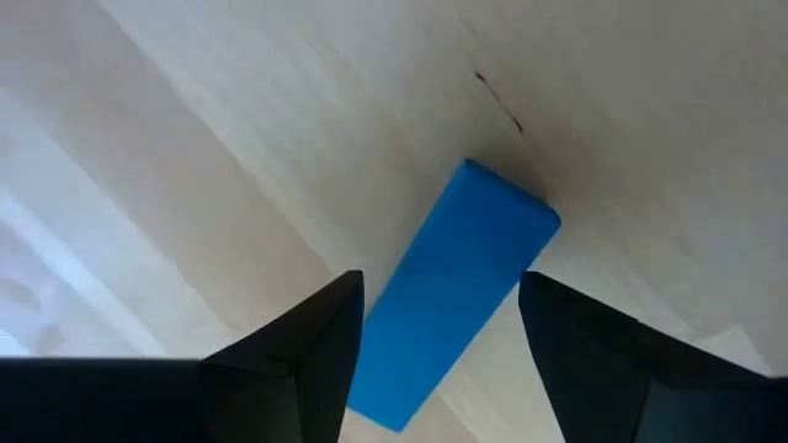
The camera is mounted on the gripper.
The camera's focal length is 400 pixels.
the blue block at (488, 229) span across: 0.030 m.
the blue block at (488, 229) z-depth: 0.108 m.
